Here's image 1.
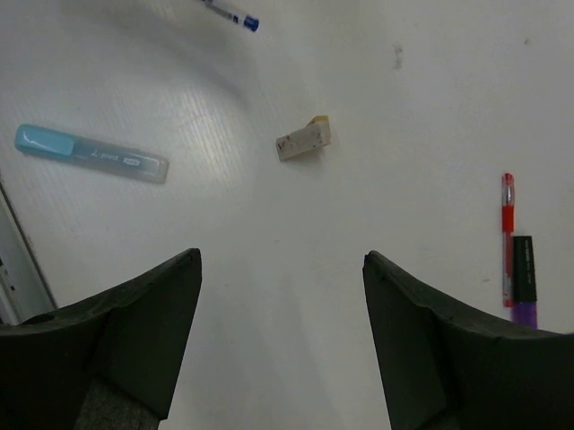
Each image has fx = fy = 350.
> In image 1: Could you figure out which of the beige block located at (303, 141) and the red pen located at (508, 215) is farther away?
The red pen.
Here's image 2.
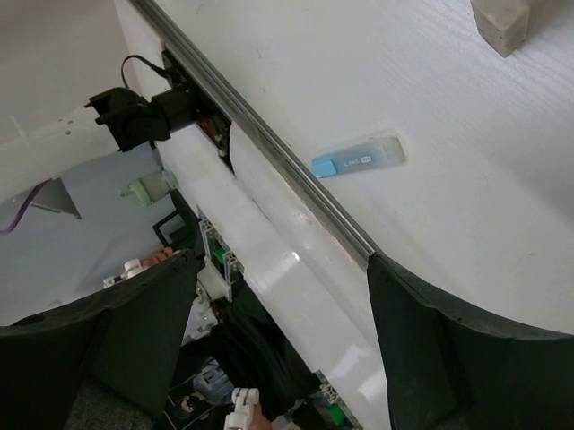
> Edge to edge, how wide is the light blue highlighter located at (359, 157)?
0.9 inches.
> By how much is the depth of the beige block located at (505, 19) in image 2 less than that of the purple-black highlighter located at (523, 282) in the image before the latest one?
9.8 inches.
